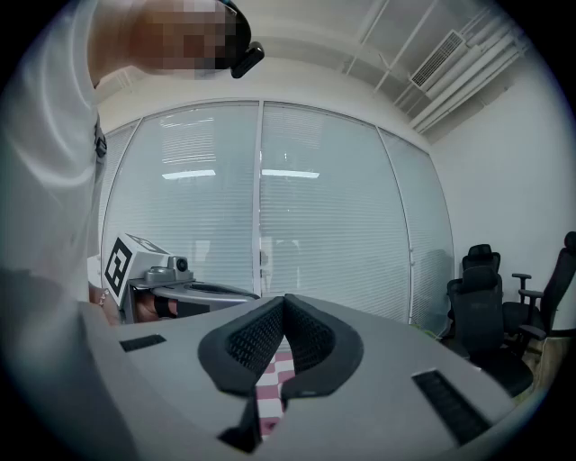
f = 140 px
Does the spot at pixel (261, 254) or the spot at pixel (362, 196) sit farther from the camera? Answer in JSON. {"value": "spot at pixel (362, 196)"}
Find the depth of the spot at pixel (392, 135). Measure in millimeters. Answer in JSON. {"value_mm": 1067}
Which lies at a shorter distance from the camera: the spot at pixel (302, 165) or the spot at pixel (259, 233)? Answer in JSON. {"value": "spot at pixel (259, 233)"}
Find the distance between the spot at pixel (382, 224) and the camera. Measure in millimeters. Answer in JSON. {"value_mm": 807}
